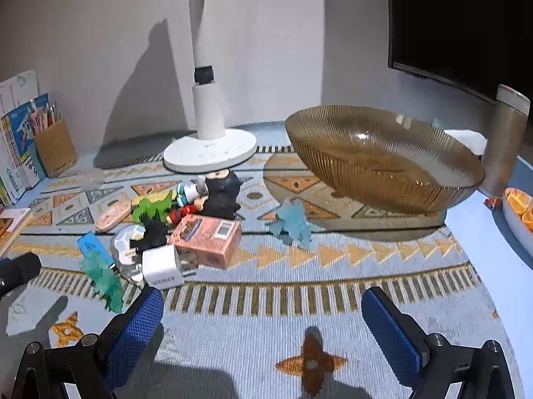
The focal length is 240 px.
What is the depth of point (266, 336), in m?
0.148
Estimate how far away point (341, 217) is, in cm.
24.3
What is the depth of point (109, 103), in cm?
40.9
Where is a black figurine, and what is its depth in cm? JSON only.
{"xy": [222, 192], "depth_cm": 24.0}
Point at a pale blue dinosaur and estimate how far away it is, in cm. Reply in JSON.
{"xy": [295, 223], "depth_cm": 21.9}
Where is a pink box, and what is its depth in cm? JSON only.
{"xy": [206, 237], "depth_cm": 19.9}
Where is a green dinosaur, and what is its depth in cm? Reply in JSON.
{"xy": [104, 280], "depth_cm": 14.6}
